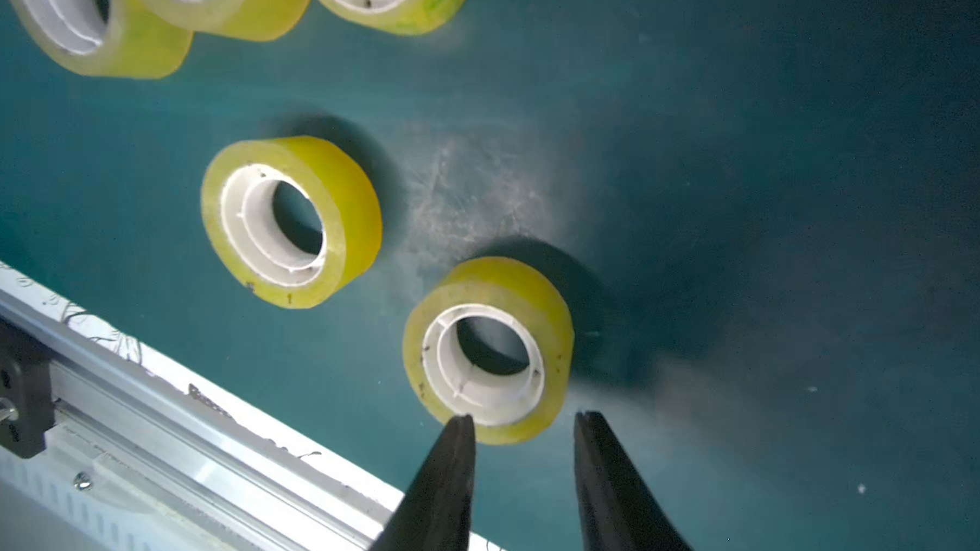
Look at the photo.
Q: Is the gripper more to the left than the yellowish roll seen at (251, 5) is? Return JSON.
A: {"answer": false}
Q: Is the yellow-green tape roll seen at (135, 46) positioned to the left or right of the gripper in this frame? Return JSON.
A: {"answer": "left"}
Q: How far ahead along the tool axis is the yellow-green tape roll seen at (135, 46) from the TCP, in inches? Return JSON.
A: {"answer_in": 2.2}
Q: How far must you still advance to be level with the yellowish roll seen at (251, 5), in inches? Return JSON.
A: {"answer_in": 1.9}
